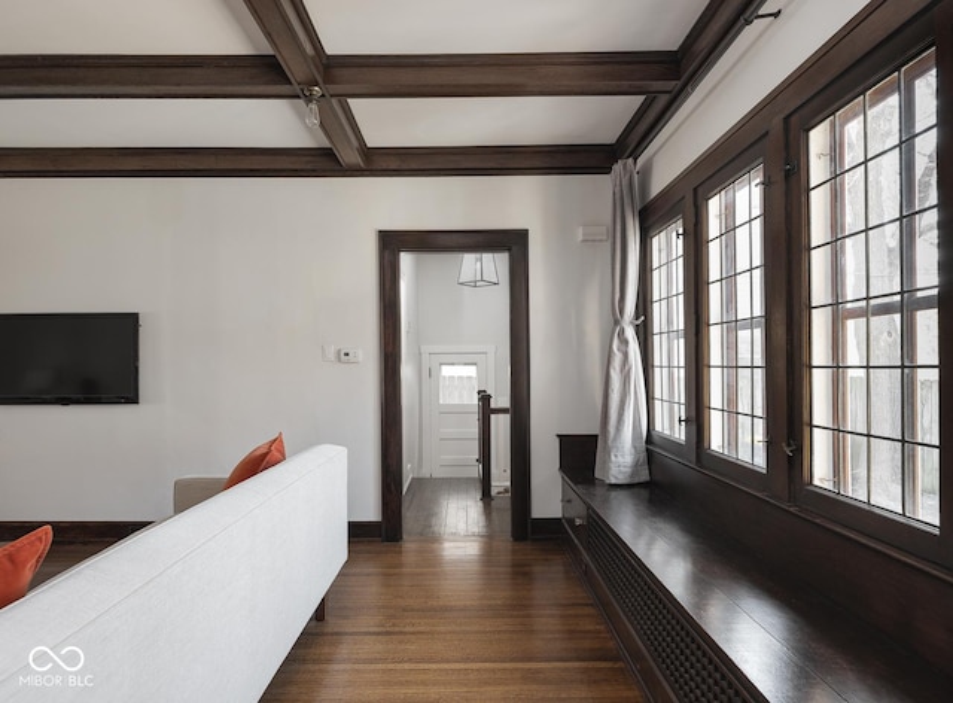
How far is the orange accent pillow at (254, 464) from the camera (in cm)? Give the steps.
Edges: (223, 487), (285, 448)
Real size ≈ 30.4 cm
Size in the image = √((285 − 223)² + (487 − 448)²) = 73 px
Focal length ≈ 580 px
Depth = focal length × real size ÷ size in the image = 580 × 30.4 ÷ 73 = 241.5 cm
